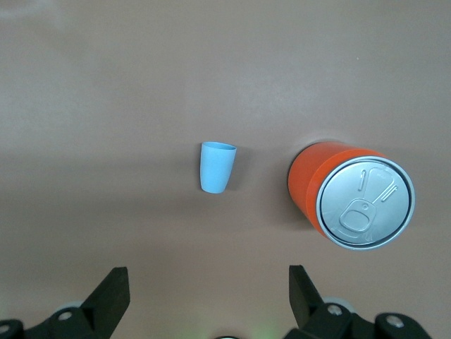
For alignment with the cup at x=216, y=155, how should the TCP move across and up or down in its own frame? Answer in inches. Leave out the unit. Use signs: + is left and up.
0.3, 1.7
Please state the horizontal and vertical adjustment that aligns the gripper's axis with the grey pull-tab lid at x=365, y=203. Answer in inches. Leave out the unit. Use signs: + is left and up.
-9.5, -1.1
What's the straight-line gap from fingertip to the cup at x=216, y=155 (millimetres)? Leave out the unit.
438
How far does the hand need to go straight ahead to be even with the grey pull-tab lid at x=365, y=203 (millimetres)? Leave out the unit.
282
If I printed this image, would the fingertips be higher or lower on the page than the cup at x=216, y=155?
lower
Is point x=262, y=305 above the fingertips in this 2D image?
no
